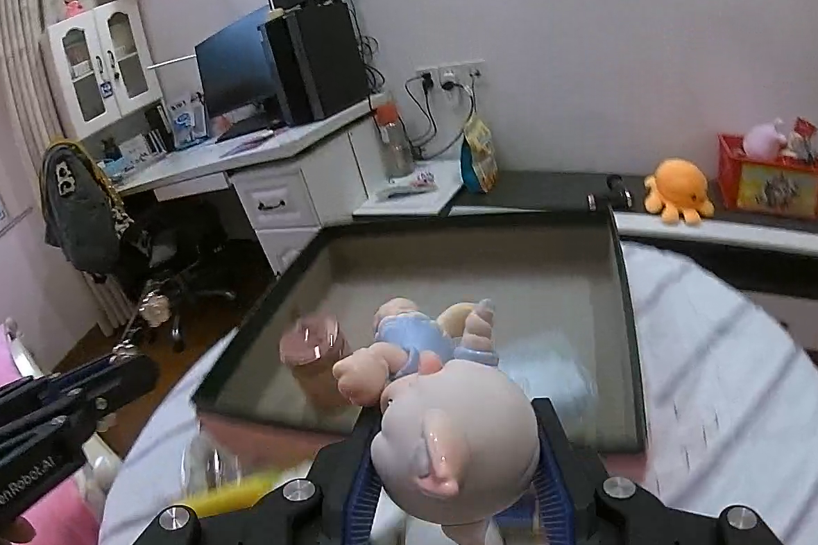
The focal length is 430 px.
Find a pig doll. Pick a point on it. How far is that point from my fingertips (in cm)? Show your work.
Where the fingertips would meet: at (458, 421), depth ≈ 12.9 cm
Pig doll: at (456, 446), depth ≈ 8.3 cm
Ahead = object depth - fingertip depth = 8.3 - 12.9 = -4.6 cm
Right of the fingertips ≈ -0.1 cm
Down from the fingertips ≈ -0.8 cm
Total distance = √(ahead² + right² + down²) = √((-4.6)² + (-0.1)² + (-0.8)²) = 4.7 cm
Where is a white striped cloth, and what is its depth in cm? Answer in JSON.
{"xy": [746, 424], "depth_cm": 21.6}
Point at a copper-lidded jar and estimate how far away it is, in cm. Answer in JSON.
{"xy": [314, 342], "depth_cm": 27.5}
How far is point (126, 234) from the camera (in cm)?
133.2
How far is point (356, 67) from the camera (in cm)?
125.2
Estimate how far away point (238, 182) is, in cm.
116.2
